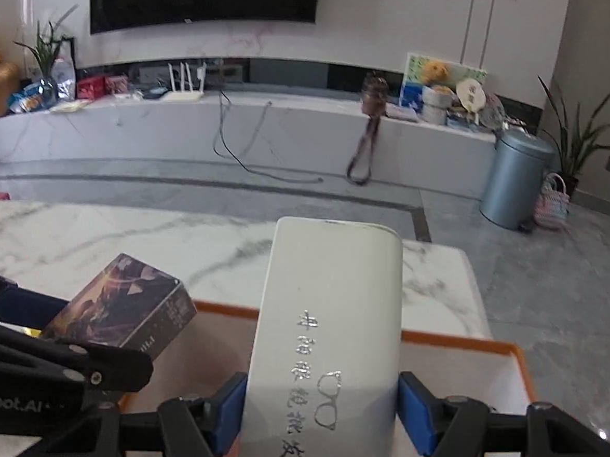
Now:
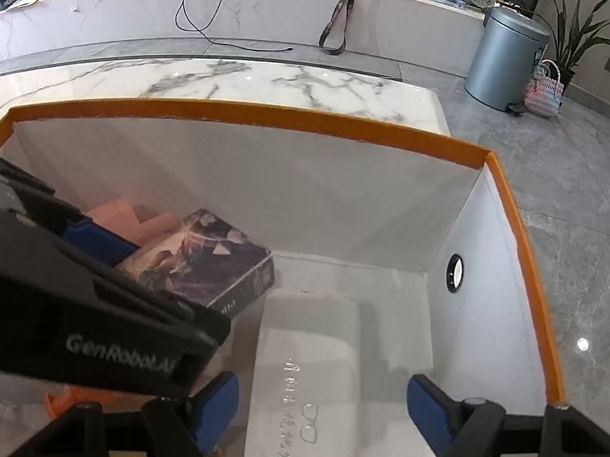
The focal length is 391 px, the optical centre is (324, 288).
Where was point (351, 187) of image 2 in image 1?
[426, 370]
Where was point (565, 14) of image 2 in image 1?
[566, 124]
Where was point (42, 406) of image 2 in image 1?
out of view
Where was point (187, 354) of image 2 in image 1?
on the gripper
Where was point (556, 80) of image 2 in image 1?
[562, 192]
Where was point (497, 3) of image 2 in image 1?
[505, 123]
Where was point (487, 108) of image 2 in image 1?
[501, 229]
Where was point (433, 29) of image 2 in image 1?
[449, 156]
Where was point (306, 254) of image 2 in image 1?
hidden
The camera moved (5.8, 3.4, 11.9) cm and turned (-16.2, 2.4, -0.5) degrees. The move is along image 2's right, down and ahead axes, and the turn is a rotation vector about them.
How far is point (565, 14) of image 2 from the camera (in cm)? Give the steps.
Same point in image 1: (566, 124)
Lens distortion: too large to triangulate
Depth by eye ≈ 113.9 cm
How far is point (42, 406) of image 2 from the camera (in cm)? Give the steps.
Same point in image 1: out of view, so can't triangulate
Depth by eye ≈ 17.9 cm
